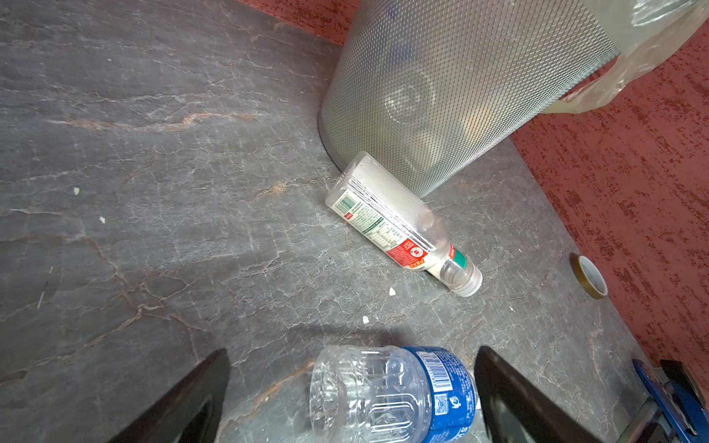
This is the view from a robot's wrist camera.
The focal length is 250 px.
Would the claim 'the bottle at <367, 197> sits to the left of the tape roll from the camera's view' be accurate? yes
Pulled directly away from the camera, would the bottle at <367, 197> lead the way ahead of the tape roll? no
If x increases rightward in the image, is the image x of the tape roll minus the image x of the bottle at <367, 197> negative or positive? positive
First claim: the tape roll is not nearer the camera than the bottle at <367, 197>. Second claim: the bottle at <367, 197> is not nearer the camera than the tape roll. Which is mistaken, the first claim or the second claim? the second claim
